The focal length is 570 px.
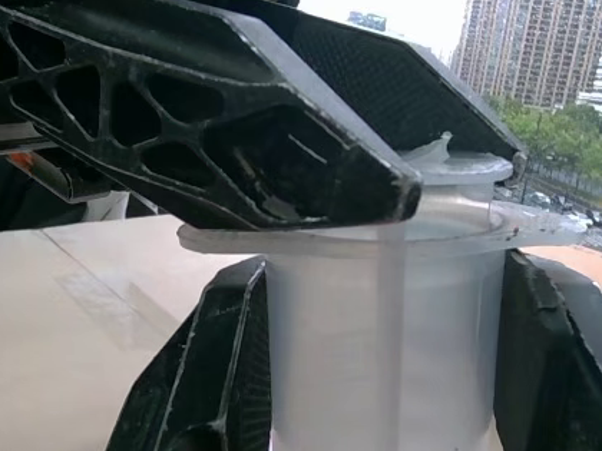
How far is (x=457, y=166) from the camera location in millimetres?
82

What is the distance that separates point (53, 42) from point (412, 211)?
0.189ft

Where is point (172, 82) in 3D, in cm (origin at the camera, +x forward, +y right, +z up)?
(7.1, -1.6, 1.8)

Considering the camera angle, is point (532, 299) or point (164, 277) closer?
point (532, 299)

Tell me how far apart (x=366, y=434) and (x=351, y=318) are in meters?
0.019

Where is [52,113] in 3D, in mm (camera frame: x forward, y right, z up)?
(84, -37, 16)

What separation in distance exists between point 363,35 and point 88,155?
4.7 cm

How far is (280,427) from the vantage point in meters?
0.094

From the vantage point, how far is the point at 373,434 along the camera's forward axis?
87 millimetres

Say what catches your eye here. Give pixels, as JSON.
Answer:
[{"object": "big clear plastic syringe", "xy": [381, 395]}]

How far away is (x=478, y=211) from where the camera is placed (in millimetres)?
81

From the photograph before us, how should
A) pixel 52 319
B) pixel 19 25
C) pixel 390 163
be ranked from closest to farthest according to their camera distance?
pixel 390 163
pixel 19 25
pixel 52 319

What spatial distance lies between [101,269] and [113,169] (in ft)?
1.521

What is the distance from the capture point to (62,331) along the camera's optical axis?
40.3 cm

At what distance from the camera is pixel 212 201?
0.071 m

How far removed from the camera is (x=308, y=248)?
82mm

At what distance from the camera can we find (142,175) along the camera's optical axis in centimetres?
7.5

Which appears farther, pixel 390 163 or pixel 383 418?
pixel 383 418
